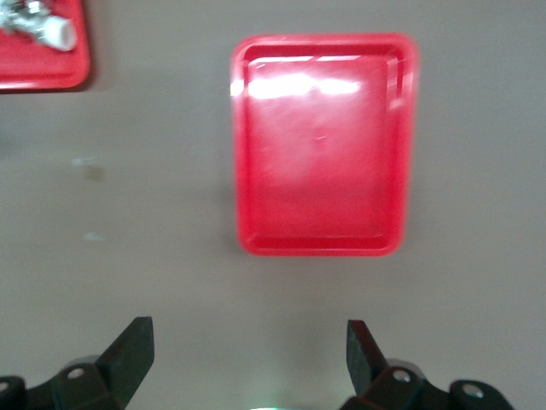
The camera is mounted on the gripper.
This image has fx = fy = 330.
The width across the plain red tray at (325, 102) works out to 26cm.
